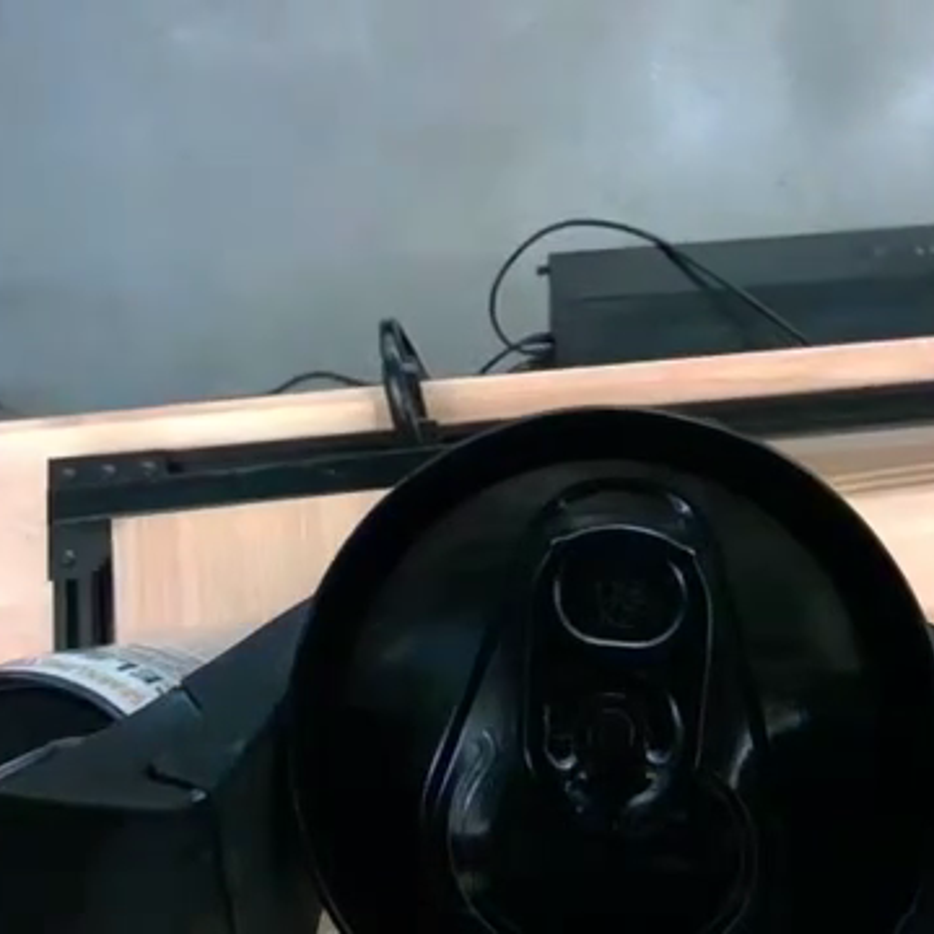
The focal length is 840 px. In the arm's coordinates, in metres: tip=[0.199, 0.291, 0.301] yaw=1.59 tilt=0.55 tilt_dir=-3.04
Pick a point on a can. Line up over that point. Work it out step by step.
Can: at (618, 681)
Where the gripper would land: (583, 620)
Offset right in the image: about 0.002 m
Offset up in the image: about -0.007 m
Image right, in the arm's axes = (cos(yaw), sin(yaw)) = (cos(1.59), sin(1.59)) = (-0.019, 1.000)
Image up, in the arm's axes = (-sin(yaw), cos(yaw)) = (-1.000, -0.019)
Move = offset right * image right + offset up * image up = 0.002 * (-0.019, 1.000) + (-0.007) * (-1.000, -0.019) = (0.007, 0.002) m
Target = tip + move = (0.199, 0.291) + (0.007, 0.002) = (0.206, 0.293) m
Length of the move = sqrt(0.007^2 + 0.002^2) = 0.007 m
Lined up to begin with (within 0.02 m)? 0.007 < 0.02, so yes
